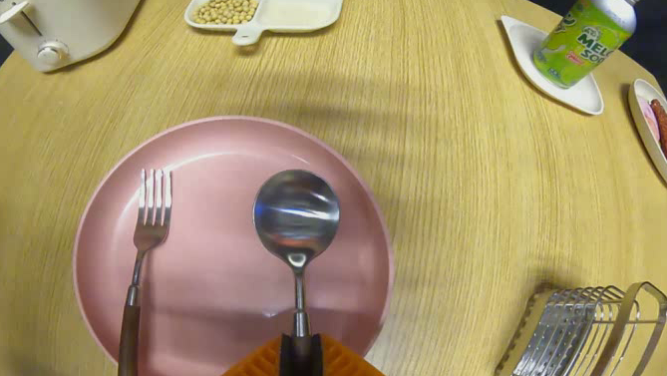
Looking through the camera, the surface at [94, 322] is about 14.8 cm away.
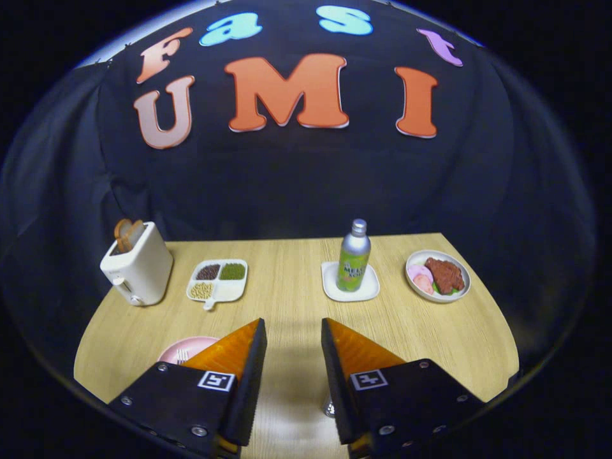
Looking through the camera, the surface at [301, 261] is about 58.9 cm away.
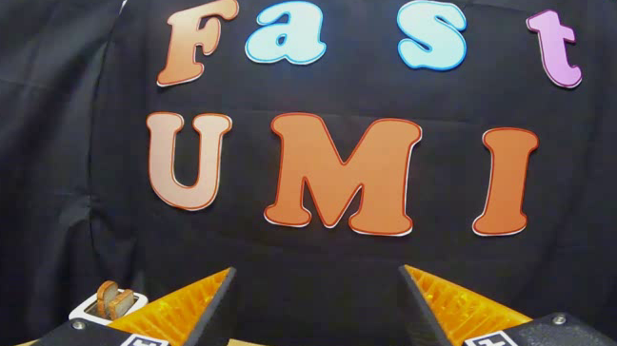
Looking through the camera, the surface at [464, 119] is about 64.7 cm away.
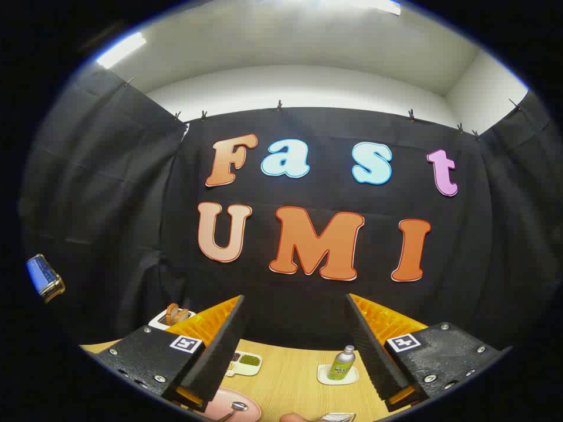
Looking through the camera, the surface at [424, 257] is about 60.1 cm away.
